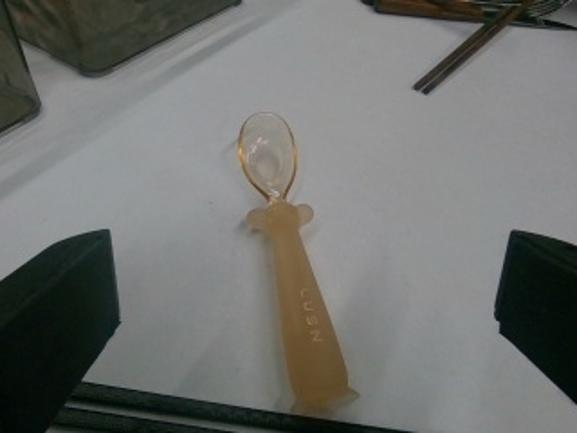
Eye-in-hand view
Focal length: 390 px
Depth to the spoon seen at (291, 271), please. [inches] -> roughly 5.5 inches
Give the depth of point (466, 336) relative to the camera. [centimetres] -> roughly 15.4 centimetres
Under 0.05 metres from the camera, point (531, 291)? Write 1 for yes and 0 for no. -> 0
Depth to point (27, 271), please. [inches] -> roughly 2.5 inches
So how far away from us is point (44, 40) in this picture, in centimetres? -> roughly 20.7 centimetres
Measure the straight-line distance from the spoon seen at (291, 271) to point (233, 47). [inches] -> roughly 7.0 inches
